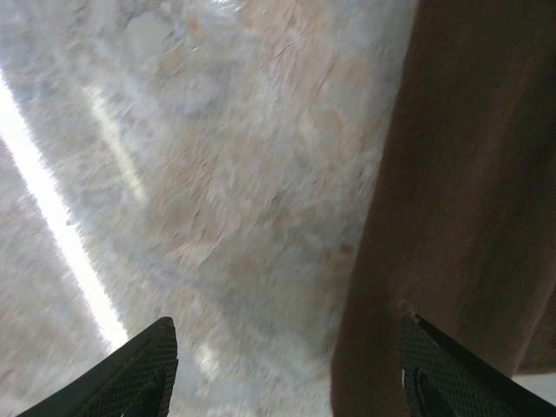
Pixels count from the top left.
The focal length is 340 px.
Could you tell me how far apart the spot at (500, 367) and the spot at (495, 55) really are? 124 mm
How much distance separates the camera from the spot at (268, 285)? 127 mm
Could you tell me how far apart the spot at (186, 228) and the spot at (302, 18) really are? 79 mm
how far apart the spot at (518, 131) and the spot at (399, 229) 55 mm
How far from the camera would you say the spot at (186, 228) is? 118 mm
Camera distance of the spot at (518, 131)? 122 mm
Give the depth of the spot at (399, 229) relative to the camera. 127 mm
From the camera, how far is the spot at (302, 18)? 109 mm
